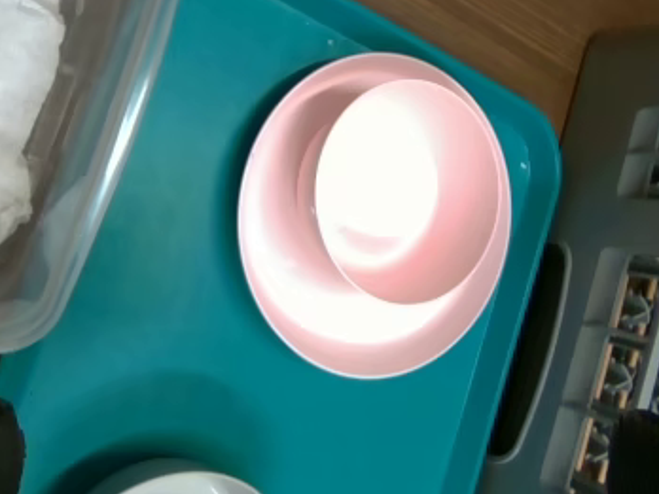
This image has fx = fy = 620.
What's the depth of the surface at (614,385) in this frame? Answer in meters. 0.376 meters.
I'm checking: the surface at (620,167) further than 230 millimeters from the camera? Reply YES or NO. YES.
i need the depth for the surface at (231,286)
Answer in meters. 0.335 meters.
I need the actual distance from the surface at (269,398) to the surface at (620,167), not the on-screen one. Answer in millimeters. 271 millimeters.
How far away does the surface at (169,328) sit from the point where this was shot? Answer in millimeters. 321 millimeters.
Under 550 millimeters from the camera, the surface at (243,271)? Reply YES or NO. YES.
